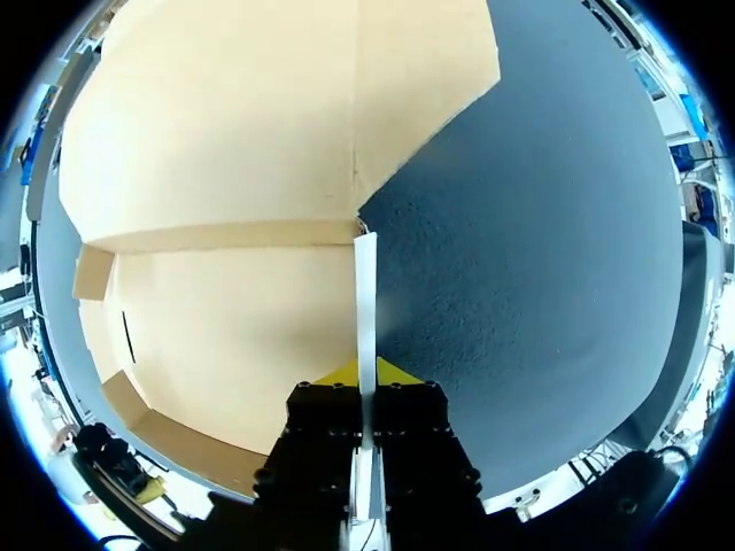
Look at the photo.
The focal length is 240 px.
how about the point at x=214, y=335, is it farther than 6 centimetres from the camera Yes.
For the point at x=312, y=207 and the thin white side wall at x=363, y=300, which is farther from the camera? The point at x=312, y=207 sits farther back.
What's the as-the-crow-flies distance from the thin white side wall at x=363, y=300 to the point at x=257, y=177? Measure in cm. Close to 7.4 centimetres.
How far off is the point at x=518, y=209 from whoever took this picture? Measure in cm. The depth is 10.1 centimetres.
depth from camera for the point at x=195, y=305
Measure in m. Approximately 0.105 metres.
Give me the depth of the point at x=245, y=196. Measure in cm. 9.5 centimetres, roughly.
